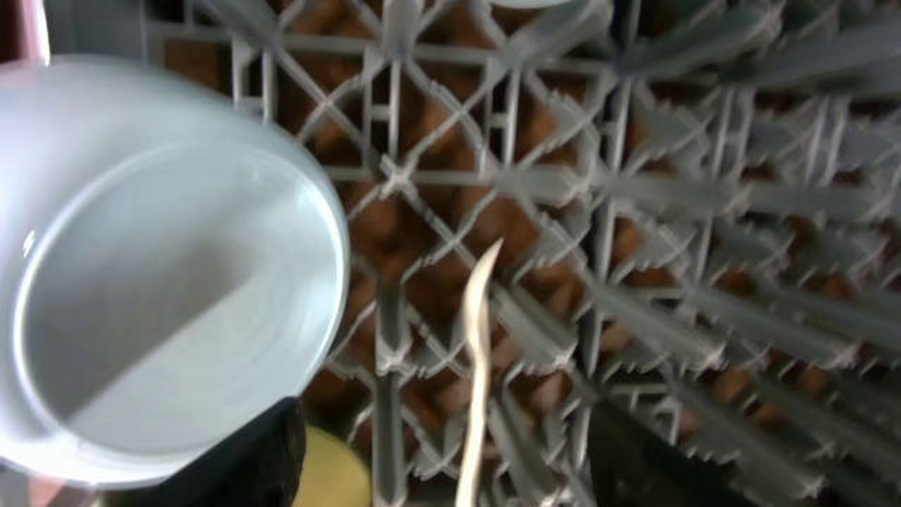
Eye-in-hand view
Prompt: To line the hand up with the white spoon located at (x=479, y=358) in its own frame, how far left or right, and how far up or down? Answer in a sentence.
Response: The alignment correction needed for the white spoon located at (x=479, y=358) in the gripper's own frame is 16 millimeters right and 69 millimeters down.

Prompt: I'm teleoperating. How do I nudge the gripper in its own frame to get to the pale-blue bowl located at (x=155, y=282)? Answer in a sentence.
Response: Seen from the gripper's frame, the fingertips reach the pale-blue bowl located at (x=155, y=282) by moving 67 millimeters left, 22 millimeters up and 19 millimeters forward.

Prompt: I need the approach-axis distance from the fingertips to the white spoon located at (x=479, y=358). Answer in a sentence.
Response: To be level with the white spoon located at (x=479, y=358), the gripper must still advance 110 millimeters.

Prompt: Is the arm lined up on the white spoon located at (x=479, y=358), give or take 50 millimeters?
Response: nope

